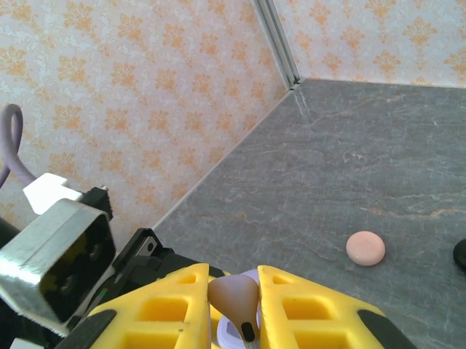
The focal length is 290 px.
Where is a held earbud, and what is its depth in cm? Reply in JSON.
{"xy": [234, 297], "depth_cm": 8.3}
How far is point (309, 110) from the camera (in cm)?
69.6
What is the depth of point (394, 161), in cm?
48.3
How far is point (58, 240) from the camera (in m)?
0.117
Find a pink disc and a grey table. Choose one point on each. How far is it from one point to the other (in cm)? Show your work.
Pink disc: at (364, 248), depth ~ 38.5 cm
Grey table: at (349, 167), depth ~ 51.8 cm
Offset in the image plane ~ 11.7 cm
Depth offset = 51.8 - 38.5 = 13.3 cm
Distance = sqrt(offset in the image plane**2 + depth offset**2) = sqrt(11.7**2 + 13.3**2) = 17.7 cm
